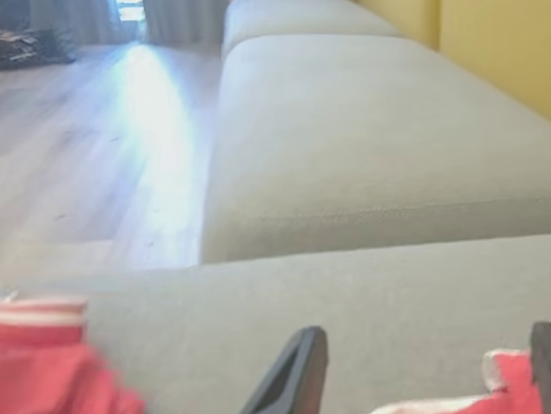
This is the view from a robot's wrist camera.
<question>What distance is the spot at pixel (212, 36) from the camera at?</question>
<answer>~3.70 m.</answer>
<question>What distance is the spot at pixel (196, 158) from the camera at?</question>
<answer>~1.80 m.</answer>
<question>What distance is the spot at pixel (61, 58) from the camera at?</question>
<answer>~3.19 m.</answer>
